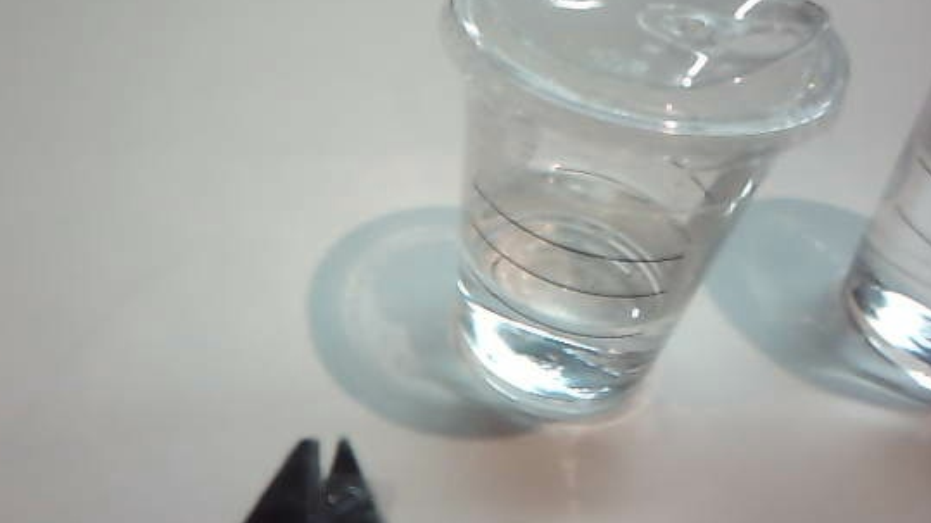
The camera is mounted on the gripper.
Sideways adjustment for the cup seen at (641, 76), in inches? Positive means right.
+2.4
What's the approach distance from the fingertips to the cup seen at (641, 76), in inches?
3.9
